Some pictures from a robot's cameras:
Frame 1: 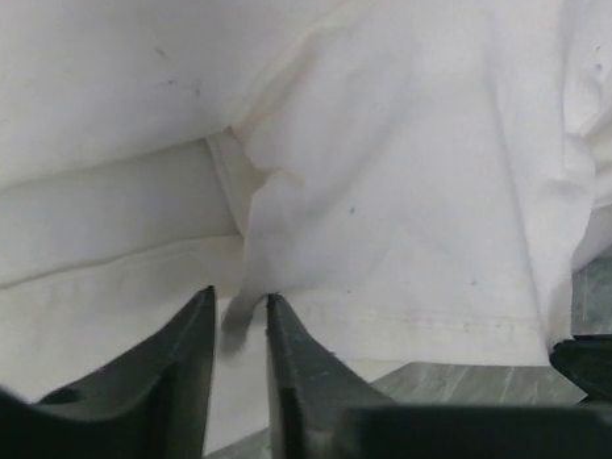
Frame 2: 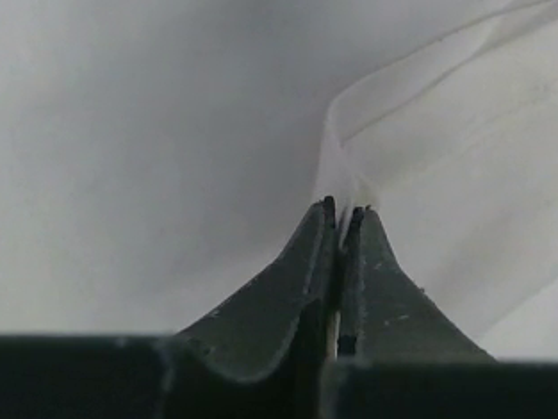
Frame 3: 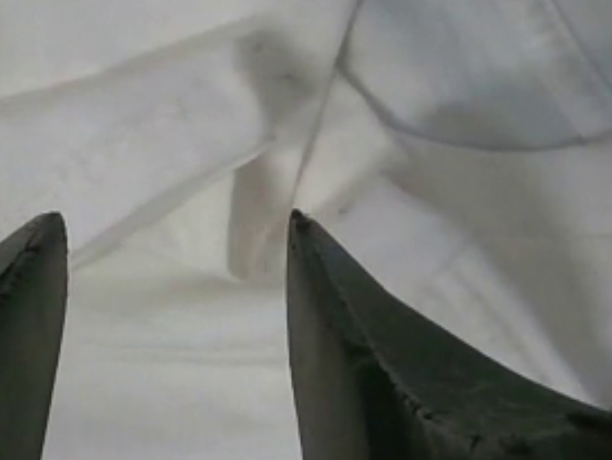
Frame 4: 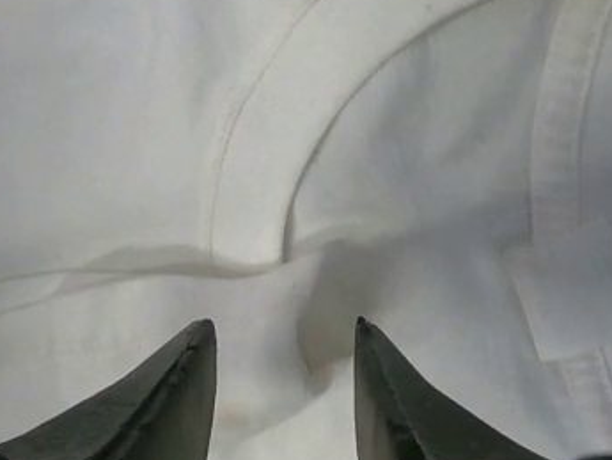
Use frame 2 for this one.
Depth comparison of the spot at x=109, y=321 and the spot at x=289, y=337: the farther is the spot at x=109, y=321.
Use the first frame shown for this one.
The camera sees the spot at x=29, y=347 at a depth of 15.6 centimeters.
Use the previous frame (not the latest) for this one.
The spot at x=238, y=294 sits 23.7 centimeters from the camera.
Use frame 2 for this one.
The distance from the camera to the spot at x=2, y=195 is 15.4 centimeters.
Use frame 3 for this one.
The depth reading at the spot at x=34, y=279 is 12.1 centimeters.
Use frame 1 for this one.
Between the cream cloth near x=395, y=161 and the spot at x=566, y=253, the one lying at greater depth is the spot at x=566, y=253.
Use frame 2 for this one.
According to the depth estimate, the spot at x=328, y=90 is 16.8 centimeters from the camera.
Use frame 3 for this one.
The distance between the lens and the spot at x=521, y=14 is 19.4 centimeters.
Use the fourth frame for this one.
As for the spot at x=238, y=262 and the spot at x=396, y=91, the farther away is the spot at x=238, y=262.
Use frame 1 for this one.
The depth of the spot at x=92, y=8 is 13.4 centimeters.
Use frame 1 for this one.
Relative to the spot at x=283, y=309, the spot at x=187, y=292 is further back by 5.1 centimeters.
